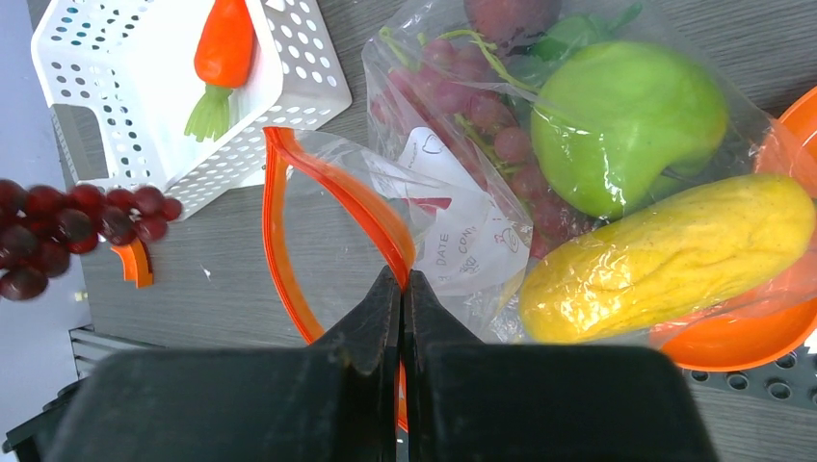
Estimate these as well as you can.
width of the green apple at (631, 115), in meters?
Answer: 0.076 meters
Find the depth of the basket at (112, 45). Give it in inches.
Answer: 17.0 inches
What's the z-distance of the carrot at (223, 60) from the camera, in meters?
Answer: 0.339 meters
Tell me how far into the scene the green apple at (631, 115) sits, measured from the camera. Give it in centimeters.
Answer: 16.9 centimeters
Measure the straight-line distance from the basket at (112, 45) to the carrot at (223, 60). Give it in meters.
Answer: 0.192 meters
